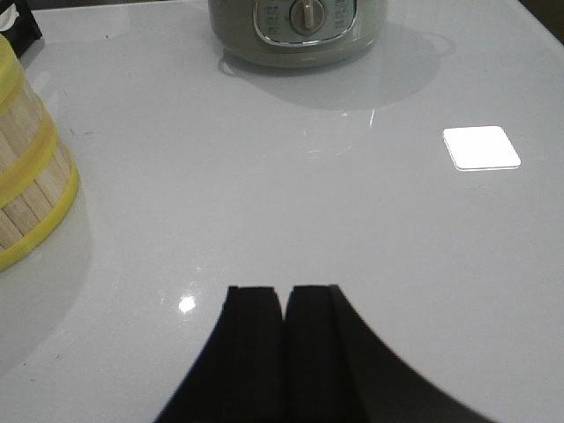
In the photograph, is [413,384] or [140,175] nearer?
[413,384]

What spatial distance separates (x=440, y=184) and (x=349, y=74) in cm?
22.4

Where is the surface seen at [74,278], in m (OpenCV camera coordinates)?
(-0.172, 0.065, 0.368)

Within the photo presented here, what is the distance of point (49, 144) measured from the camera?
401mm

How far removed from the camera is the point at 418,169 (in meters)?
0.43

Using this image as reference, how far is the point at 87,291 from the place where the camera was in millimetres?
359

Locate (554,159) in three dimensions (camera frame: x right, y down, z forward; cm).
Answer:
(27.3, -4.2, 43.4)

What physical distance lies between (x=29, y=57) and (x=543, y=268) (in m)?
0.72

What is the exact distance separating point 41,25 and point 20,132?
485 mm

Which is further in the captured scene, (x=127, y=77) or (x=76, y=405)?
(x=127, y=77)

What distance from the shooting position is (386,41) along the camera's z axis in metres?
0.63

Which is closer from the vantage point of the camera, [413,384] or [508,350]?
[413,384]

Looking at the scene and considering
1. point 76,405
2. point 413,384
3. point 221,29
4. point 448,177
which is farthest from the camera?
point 221,29

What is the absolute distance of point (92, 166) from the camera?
0.47 meters

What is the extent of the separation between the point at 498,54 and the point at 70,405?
617 mm

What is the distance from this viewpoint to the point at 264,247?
0.37 meters

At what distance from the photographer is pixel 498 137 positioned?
462 mm

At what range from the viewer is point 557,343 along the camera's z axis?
305 millimetres

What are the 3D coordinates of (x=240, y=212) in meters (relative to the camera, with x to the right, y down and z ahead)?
(-0.036, 0.011, 0.401)

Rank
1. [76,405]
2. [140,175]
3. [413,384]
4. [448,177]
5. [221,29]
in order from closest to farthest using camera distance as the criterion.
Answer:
[413,384] < [76,405] < [448,177] < [140,175] < [221,29]

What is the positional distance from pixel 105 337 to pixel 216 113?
11.54 inches

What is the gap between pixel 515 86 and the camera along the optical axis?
0.53 m

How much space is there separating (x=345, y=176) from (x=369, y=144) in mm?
60
